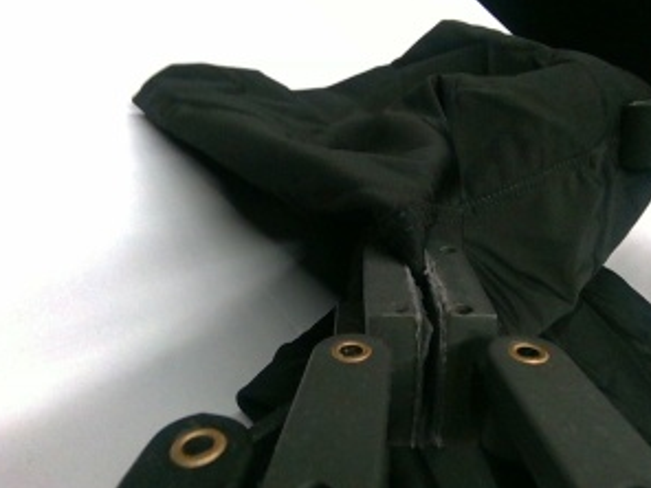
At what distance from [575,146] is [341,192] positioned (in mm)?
99

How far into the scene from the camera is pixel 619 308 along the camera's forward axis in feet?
0.711

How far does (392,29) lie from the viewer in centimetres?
31.8

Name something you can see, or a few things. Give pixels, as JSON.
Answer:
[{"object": "black cloth", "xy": [341, 148]}]

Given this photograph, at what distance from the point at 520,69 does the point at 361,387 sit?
17.2 centimetres

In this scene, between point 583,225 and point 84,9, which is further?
point 84,9

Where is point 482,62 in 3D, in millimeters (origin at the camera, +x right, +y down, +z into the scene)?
(66, -76, 195)

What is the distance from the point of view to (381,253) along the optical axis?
0.360ft

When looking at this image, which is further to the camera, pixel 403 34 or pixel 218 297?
pixel 403 34

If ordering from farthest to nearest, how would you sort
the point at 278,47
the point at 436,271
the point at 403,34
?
the point at 403,34 > the point at 278,47 > the point at 436,271

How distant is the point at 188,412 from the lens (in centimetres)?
12.0

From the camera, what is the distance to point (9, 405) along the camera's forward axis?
0.353ft

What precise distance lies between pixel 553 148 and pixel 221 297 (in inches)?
4.82

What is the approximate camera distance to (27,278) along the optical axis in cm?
12.6

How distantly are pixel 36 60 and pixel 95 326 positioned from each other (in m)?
0.103

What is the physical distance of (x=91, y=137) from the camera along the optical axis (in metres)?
0.160

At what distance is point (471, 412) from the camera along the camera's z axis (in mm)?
80

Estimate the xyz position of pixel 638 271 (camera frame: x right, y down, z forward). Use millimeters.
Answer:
(177, 16, 254)
